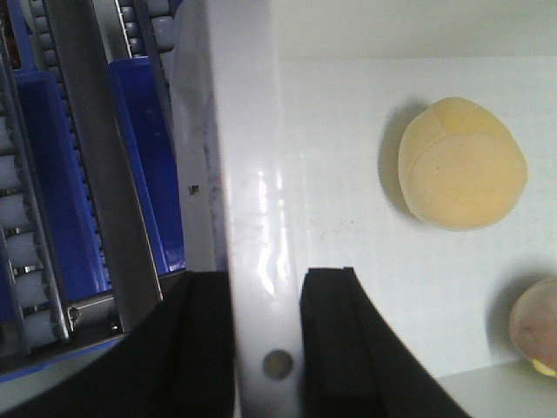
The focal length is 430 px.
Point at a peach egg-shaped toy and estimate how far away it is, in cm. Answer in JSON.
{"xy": [462, 165], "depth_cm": 29.5}
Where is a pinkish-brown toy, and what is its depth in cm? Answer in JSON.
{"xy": [538, 335], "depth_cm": 30.9}
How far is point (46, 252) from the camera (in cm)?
37.7
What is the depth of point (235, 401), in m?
0.073
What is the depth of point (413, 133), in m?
0.305
